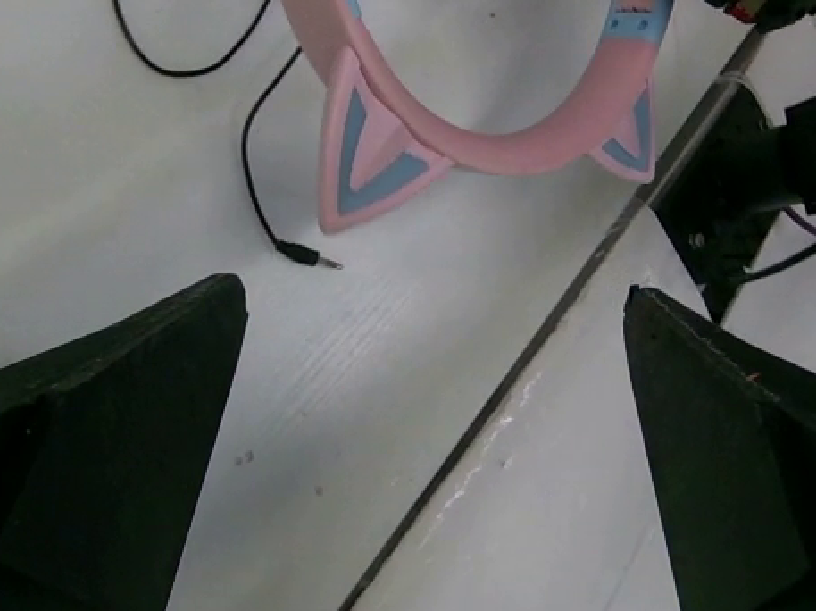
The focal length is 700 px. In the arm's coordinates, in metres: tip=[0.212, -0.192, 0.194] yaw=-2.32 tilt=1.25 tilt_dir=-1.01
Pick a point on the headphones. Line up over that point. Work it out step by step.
Headphones: at (384, 147)
Spot straight below the gripper: (168, 349)
Gap right in the picture ≈ 0.012 m
Gap up in the picture ≈ 0.050 m
Picture right, in the arm's axes = (cos(yaw), sin(yaw)) = (cos(-2.32), sin(-2.32)) = (-0.681, -0.732)
Picture up, in the arm's axes = (-sin(yaw), cos(yaw)) = (0.732, -0.681)
Move = gap right × picture right + gap up × picture up = 0.012 × (-0.681, -0.732) + 0.050 × (0.732, -0.681) = (0.028, -0.043) m
New position = tip + move = (0.212, -0.192) + (0.028, -0.043) = (0.240, -0.235) m
Length of the move = √(0.028² + (-0.043)²) = 0.051 m
Lined up already (within 0.02 m)? 0.051 ≥ 0.02, so no
